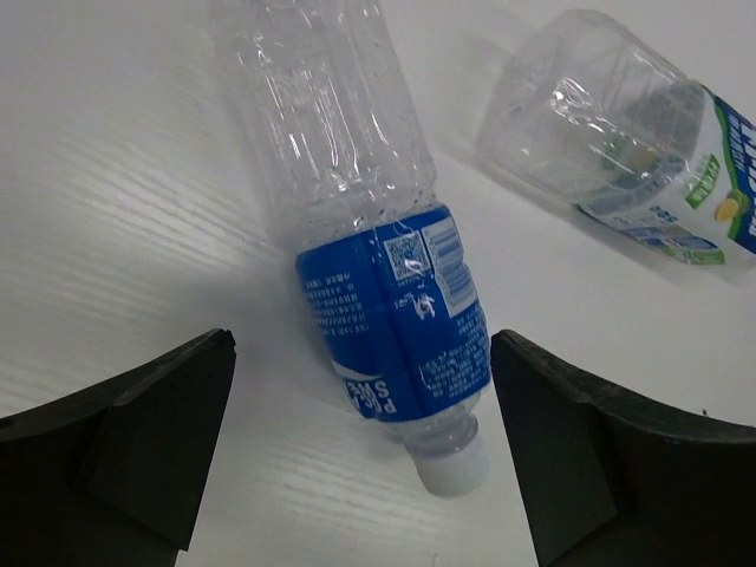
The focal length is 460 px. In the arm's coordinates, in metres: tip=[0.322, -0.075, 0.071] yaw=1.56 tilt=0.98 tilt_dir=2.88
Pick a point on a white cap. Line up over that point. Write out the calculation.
White cap: pixel (453, 475)
Where the gripper would land: (354, 338)
Error right in the image: about 0.044 m
Error up in the image: about -0.056 m
Image right, in the arm's axes = (cos(yaw), sin(yaw)) = (cos(1.56), sin(1.56)) = (0.011, 1.000)
Image up, in the arm's axes = (-sin(yaw), cos(yaw)) = (-1.000, 0.011)
Move = error right * image right + error up * image up = 0.044 * (0.011, 1.000) + (-0.056) * (-1.000, 0.011) = (0.056, 0.043) m
Target = tip + move = (0.322, -0.075) + (0.056, 0.043) = (0.378, -0.032) m
Length of the move = sqrt(0.056^2 + 0.043^2) = 0.071 m
Lined up to begin with (within 0.02 m)? 0.071 >= 0.02, so no
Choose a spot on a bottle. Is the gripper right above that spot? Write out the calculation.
Bottle: pixel (311, 65)
Where the gripper would land: (354, 338)
Error right in the image: about -0.006 m
Error up in the image: about 0.119 m
Image right, in the arm's axes = (cos(yaw), sin(yaw)) = (cos(1.56), sin(1.56)) = (0.011, 1.000)
Image up, in the arm's axes = (-sin(yaw), cos(yaw)) = (-1.000, 0.011)
Move = error right * image right + error up * image up = -0.006 * (0.011, 1.000) + 0.119 * (-1.000, 0.011) = (-0.119, -0.005) m
Target = tip + move = (0.322, -0.075) + (-0.119, -0.005) = (0.203, -0.080) m
Length of the move = sqrt((-0.119)^2 + (-0.005)^2) = 0.119 m
Lined up (within 0.02 m)? 0.119 >= 0.02, so no
